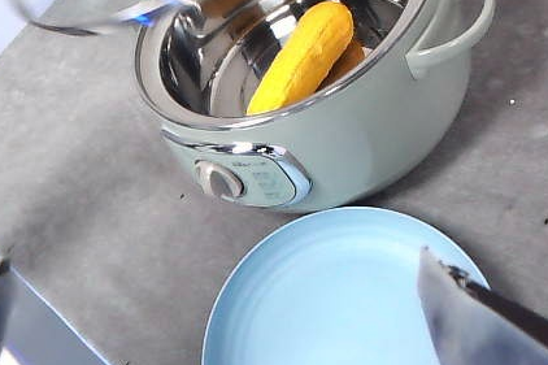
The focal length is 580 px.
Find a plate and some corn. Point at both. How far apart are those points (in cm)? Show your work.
Plate: pixel (320, 357), depth ≈ 8.7 cm
Corn: pixel (322, 33), depth ≈ 46.8 cm
Difference in the image plane ≈ 14.7 cm
Depth difference = 46.8 − 8.7 = 38.1 cm
Total distance = √(difference in the image plane² + depth difference²) = √(14.7² + 38.1²) = 40.8 cm
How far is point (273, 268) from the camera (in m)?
0.457
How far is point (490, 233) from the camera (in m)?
0.405
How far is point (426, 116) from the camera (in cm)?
40.5
